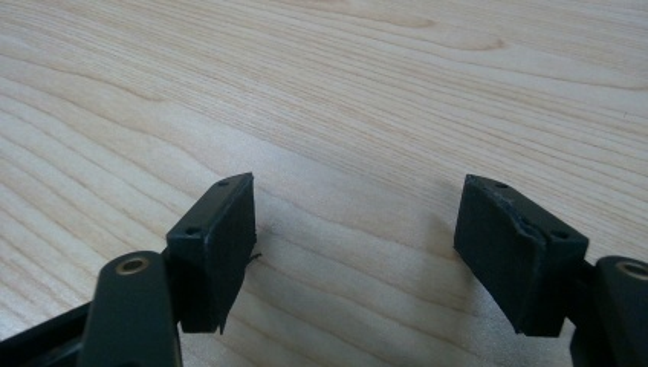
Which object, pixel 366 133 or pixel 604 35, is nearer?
pixel 366 133

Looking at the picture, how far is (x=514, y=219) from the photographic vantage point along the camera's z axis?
0.069 metres

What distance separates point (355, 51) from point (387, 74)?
0.020 m

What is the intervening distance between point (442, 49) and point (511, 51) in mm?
31

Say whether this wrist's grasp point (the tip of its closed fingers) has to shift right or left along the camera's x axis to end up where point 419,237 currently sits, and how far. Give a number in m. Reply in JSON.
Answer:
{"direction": "right", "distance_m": 0.022}

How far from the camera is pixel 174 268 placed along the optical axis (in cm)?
6.7

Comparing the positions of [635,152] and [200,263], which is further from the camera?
[635,152]

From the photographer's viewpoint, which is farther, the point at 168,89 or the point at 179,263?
the point at 168,89

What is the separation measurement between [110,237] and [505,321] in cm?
12.5

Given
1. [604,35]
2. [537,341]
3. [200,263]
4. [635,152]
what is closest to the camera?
[200,263]

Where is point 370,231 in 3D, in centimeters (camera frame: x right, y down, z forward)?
(1.5, 1.6, 10.9)

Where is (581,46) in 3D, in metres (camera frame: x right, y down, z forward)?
(0.118, -0.062, 0.151)

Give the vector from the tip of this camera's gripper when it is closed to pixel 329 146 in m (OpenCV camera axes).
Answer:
(-0.007, -0.020, 0.013)

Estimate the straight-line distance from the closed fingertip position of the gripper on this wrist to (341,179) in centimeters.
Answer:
1.0

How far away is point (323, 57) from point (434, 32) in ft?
0.180

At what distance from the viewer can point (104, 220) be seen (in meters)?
0.111

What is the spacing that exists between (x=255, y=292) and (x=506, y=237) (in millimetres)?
70

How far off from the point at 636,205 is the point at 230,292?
0.134 metres

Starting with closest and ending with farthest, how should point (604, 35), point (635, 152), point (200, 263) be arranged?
point (200, 263), point (635, 152), point (604, 35)

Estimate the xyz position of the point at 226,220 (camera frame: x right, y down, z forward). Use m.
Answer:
(-0.022, 0.008, 0.074)

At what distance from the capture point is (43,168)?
0.121m

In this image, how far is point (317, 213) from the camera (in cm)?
11.2

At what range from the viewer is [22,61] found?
14.8cm

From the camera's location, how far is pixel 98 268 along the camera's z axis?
10.3cm

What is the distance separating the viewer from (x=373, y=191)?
0.116 meters

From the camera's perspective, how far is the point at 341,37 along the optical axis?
0.155m

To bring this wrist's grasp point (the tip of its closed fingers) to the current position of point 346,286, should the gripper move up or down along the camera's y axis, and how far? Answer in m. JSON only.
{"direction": "down", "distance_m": 0.025}
